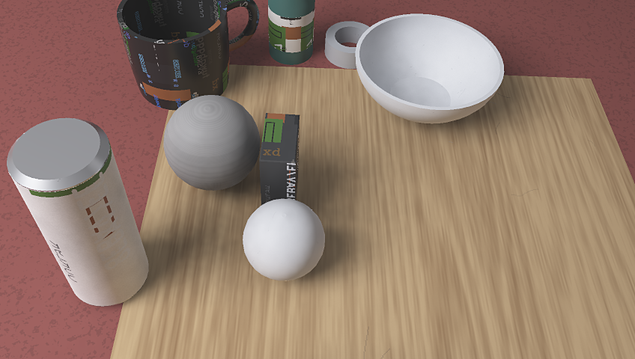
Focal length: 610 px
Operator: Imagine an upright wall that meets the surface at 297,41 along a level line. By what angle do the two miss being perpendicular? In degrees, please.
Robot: 90
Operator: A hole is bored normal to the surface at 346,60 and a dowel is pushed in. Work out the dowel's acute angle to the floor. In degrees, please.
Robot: 0
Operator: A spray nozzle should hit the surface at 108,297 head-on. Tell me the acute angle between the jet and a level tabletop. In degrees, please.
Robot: 0
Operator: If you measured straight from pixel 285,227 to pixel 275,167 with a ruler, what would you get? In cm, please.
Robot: 4
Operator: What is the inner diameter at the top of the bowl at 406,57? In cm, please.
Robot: 12
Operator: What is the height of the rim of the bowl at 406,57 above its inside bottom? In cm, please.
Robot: 4
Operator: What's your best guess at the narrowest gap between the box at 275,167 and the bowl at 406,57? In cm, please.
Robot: 8
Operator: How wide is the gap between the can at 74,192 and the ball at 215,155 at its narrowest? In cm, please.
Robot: 5
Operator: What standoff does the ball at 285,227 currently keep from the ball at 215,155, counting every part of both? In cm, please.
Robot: 4
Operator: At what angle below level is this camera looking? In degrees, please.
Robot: 50
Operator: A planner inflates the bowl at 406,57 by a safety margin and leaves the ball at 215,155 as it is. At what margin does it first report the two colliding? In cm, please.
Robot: 10
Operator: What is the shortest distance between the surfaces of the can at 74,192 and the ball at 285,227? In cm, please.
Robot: 7
